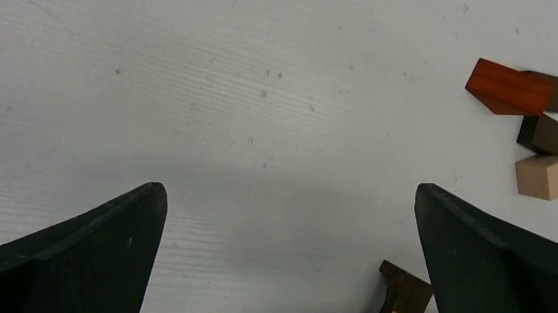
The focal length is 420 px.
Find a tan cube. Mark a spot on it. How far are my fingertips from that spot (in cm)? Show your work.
Where the fingertips would meet: at (286, 212), depth ≈ 14.8 cm
Tan cube: at (544, 177), depth ≈ 33.9 cm
Ahead = object depth − fingertip depth = 33.9 − 14.8 = 19.1 cm
Right of the fingertips ≈ 20.2 cm
Down from the fingertips ≈ 0.3 cm
Distance = √(ahead² + right² + down²) = √(19.1² + 20.2² + 0.3²) = 27.8 cm
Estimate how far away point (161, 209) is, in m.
0.147
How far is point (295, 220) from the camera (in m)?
0.281
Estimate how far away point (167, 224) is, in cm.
24.6
